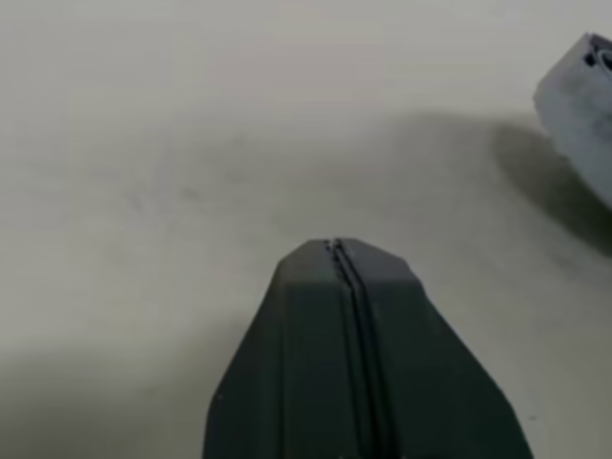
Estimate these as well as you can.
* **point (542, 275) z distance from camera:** 7.2 inches.
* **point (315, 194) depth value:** 7.1 inches.
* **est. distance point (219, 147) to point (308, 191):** 1.1 inches.
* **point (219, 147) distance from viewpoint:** 7.3 inches.
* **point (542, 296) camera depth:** 6.9 inches.
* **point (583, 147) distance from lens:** 7.6 inches.
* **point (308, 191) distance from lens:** 7.2 inches.
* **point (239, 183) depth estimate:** 6.8 inches.
